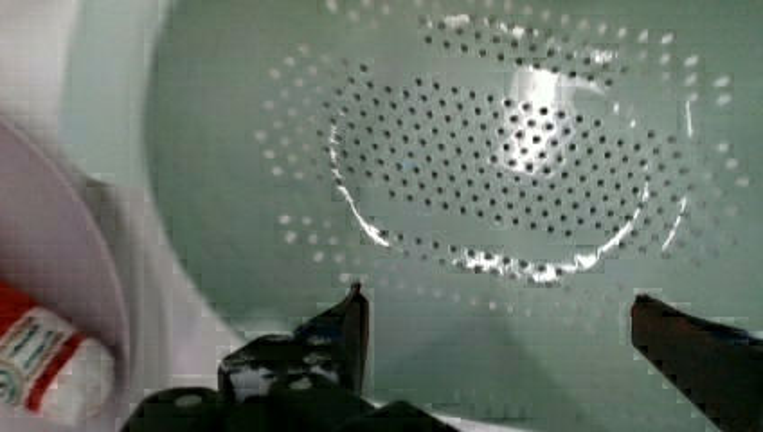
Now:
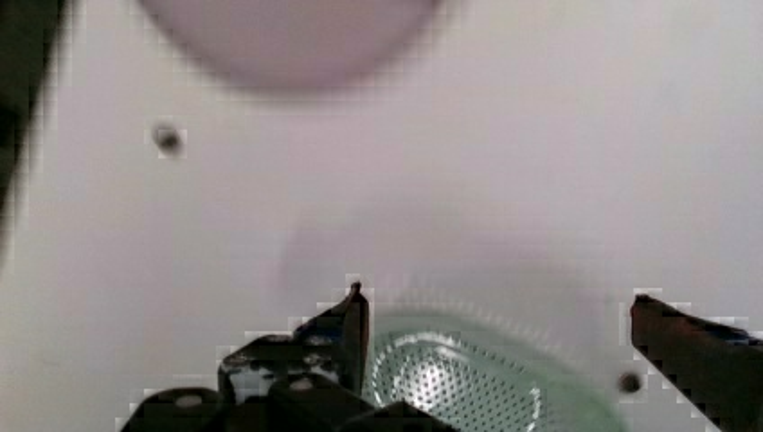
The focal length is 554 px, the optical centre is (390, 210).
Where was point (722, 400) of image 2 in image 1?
on the gripper
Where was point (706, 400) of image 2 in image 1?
on the gripper
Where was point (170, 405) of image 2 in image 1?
on the gripper
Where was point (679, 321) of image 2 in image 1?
on the gripper
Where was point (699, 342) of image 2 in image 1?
on the gripper
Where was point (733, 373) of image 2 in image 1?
on the gripper
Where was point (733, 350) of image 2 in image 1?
on the gripper
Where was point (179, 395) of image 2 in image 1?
on the gripper
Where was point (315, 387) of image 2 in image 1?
on the gripper
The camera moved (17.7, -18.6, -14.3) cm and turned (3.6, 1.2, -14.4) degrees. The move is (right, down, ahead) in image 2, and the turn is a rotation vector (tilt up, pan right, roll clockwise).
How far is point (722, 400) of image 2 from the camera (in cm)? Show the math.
Same point in image 1: it moves with the camera, so can't triangulate
Estimated depth ~ 12.7 cm
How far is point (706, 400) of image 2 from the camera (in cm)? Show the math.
Same point in image 1: it moves with the camera, so can't triangulate
Estimated depth ~ 13.4 cm
